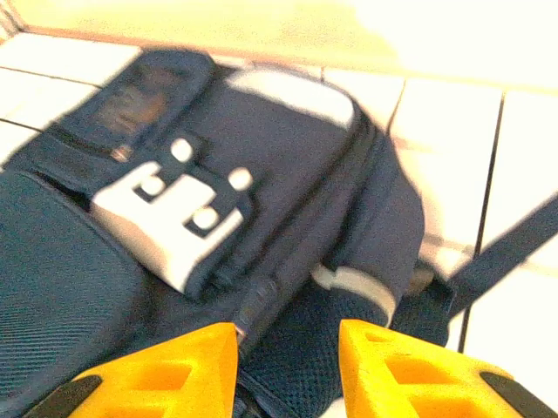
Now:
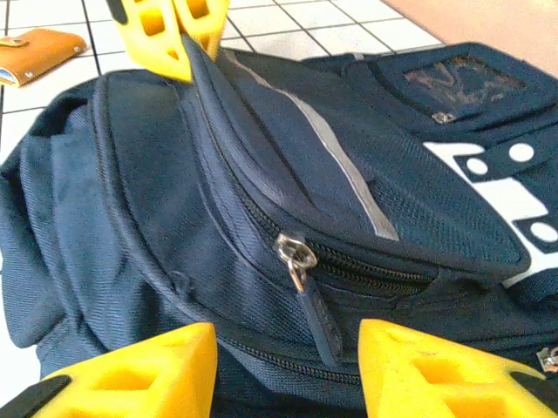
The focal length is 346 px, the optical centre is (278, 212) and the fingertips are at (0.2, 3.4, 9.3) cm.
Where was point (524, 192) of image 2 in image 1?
[196, 183]
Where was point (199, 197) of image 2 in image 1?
out of view
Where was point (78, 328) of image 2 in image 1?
out of view
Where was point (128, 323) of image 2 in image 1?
out of view
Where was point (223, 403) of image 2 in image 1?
out of view
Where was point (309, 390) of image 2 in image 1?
out of view
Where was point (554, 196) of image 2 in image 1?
[220, 170]
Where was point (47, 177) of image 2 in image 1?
out of view
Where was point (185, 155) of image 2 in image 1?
out of view
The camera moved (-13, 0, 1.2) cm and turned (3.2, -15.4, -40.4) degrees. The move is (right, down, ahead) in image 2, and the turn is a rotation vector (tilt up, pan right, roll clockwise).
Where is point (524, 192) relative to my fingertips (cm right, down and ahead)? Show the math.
In image 1: (196, 183)
Lens distortion: small
With the camera's turn undone = (196, 183) rotated by (-3.2, 15.4, 40.4) degrees = (314, 187)
Shift in x = 314 - 524 = -210 px
Pixels from centre = 314 - 278 = 36 px
Depth = (focal length * move right - pixels from centre * move ahead) / shift = (346 * (-13) - 36 * 1.2) / (-210) = (-4498 - 43.2) / (-210) = -4541.2 / (-210) = 21.6 cm
Right of the camera: about 15.6 cm
Down from the camera: about -1.3 cm
From the fingertips = (right, down, depth) - fingertips = (15.6, -1.3, 21.6) - (0.2, 3.4, 9.3) = (15.4, -4.7, 12.3) cm
If I closed now, would that point be between the fingertips? no
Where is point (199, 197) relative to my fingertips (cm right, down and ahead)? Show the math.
In image 1: out of view, so can't triangulate
Depth: about 12.9 cm
Right of the camera = (x - centre x) * depth / focal length = (199 - 278) * 12.9 / 346 = -2.9 cm
Down from the camera = (y - centre y) * depth / focal length = (197 - 212) * 12.9 / 346 = -0.6 cm
From the fingertips = (right, down, depth) - fingertips = (-2.9, -0.6, 12.9) - (0.2, 3.4, 9.3) = (-3.1, -4.0, 3.6) cm
If I closed now, would that point be between the fingertips? no
